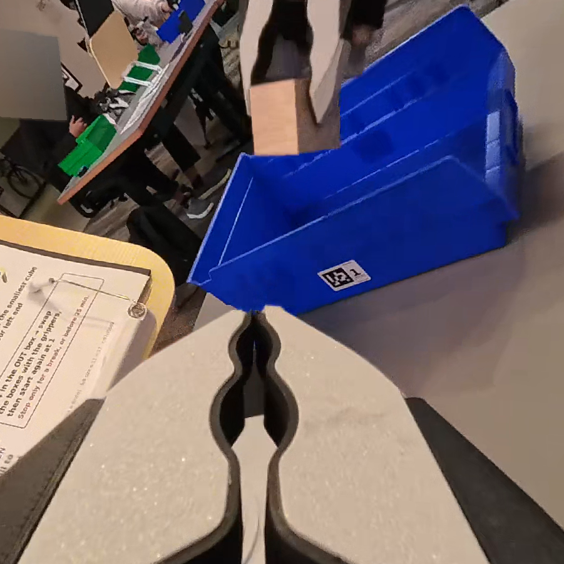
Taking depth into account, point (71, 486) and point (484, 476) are 2.5 in apart.
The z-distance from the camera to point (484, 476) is 3.0 in.
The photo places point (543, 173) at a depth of 17.2 in.
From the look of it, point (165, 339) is 96.0 in from the camera.
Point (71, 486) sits 2.8 in from the camera.
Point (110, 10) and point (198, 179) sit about 42.1 in from each other.
